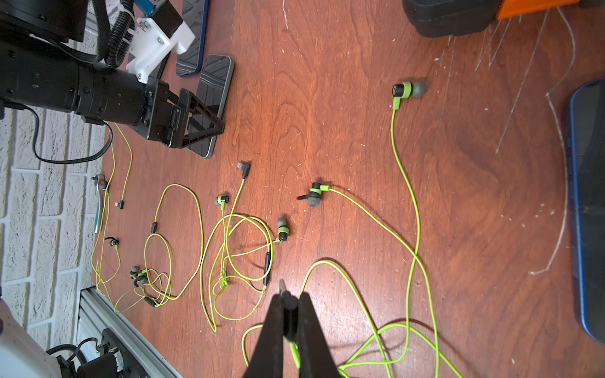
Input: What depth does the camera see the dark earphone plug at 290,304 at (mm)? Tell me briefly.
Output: Close to 85 mm.
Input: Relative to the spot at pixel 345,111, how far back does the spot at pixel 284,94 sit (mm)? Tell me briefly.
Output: About 44 mm further away.
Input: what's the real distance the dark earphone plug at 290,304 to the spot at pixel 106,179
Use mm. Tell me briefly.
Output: It comes to 685 mm.
